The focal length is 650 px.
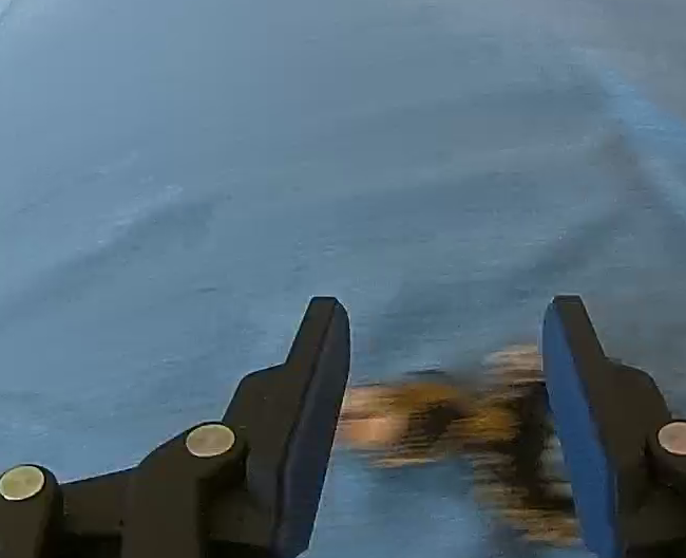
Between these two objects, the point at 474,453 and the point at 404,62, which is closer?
the point at 474,453

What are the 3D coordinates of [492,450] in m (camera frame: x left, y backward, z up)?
(-0.043, -0.190, -0.053)

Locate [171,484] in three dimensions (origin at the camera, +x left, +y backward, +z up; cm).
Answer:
(2.2, -7.7, -2.6)

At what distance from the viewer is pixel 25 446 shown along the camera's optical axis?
197 mm

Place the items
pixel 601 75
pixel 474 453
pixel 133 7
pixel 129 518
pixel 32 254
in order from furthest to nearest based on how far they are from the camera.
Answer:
pixel 133 7 > pixel 601 75 > pixel 32 254 > pixel 474 453 > pixel 129 518

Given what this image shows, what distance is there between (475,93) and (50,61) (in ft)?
0.739

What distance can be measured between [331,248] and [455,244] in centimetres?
4.8

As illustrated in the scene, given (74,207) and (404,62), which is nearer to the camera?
(74,207)

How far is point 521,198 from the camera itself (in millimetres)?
262

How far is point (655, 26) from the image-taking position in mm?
336

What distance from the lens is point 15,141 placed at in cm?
27.6

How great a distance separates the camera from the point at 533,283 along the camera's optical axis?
0.779 ft

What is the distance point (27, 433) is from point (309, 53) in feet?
0.736

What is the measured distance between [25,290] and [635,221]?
24.9 cm

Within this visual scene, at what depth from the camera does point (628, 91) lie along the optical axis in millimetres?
299

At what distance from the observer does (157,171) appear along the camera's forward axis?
0.269 m

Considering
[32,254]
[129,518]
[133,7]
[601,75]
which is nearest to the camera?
[129,518]

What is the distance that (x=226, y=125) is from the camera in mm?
286

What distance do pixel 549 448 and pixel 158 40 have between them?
0.898 ft

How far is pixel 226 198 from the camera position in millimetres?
261

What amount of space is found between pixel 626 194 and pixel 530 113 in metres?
0.063

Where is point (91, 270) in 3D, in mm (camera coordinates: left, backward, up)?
(98, -239, 0)
